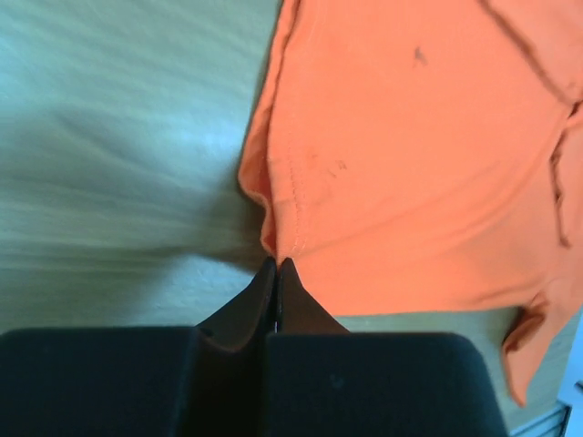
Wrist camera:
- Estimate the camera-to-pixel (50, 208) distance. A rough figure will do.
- The distance between the lens and pixel (50, 208) is 0.13m.
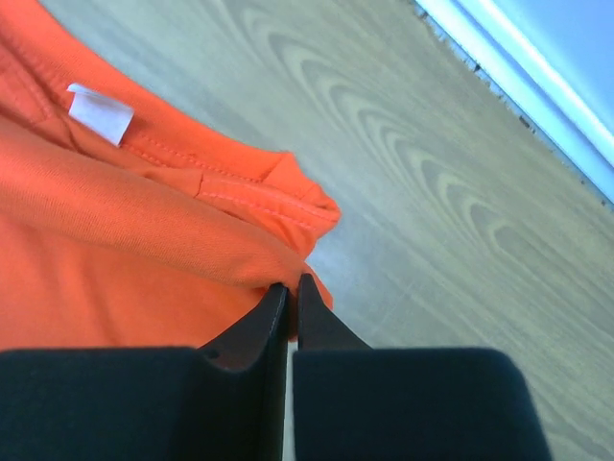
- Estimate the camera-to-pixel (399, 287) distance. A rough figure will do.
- The distance between the lens and pixel (399, 287) is 0.23m.
